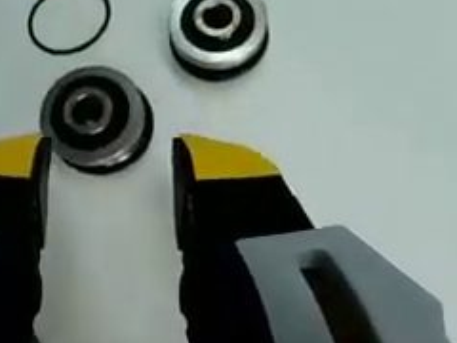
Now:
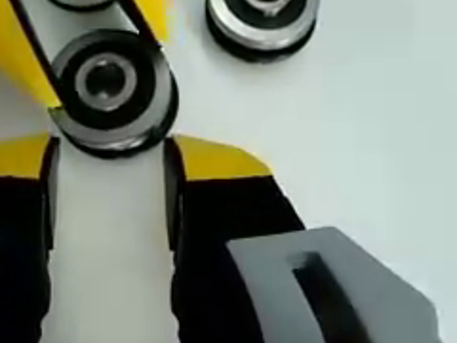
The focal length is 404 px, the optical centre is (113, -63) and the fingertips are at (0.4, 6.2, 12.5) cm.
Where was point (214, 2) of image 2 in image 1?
[174, 34]
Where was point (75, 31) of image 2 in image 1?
[60, 71]
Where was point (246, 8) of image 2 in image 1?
[202, 37]
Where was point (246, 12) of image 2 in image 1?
[202, 40]
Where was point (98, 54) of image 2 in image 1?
[80, 88]
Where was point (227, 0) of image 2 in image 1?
[185, 32]
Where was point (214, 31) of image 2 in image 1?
[177, 58]
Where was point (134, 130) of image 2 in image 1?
[116, 147]
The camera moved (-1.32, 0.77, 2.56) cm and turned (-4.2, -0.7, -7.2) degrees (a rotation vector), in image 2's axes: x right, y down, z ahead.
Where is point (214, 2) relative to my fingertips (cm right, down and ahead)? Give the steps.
Match in image 1: (174, 34)
Lens distortion: small
Without the rotation = (174, 34) rotated by (4.2, 0.7, 7.2) degrees = (167, 10)
Disparity in x = 167 - 214 = -47 px
Pixels from centre = 167 - 113 = 54 px
Depth = (focal length * move right - pixels from centre * move ahead) / disparity = (404 * (-1.32) - 54 * 2.56) / (-47) = (-533.28 - 138.24) / (-47) = -671.52 / (-47) = 14.3 cm
Right of the camera: about 3.7 cm
Down from the camera: about 2.4 cm
Offset = (right, down, depth) - fingertips = (3.7, 2.4, 14.3) - (0.4, 6.2, 12.5) = (3.3, -3.8, 1.8) cm
Would closing now pinch that exact spot? no
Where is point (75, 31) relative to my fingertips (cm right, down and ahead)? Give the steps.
Match in image 1: (60, 71)
Lens distortion: too large to triangulate
Depth by eye: about 15.9 cm
Right of the camera = (x - centre x) * depth / focal length = (75 - 113) * 15.9 / 404 = -1.5 cm
Down from the camera = (y - centre y) * depth / focal length = (31 - (-63)) * 15.9 / 404 = 3.7 cm
Offset = (right, down, depth) - fingertips = (-1.5, 3.7, 15.9) - (0.4, 6.2, 12.5) = (-1.9, -2.5, 3.4) cm
Would closing now pinch that exact spot? no
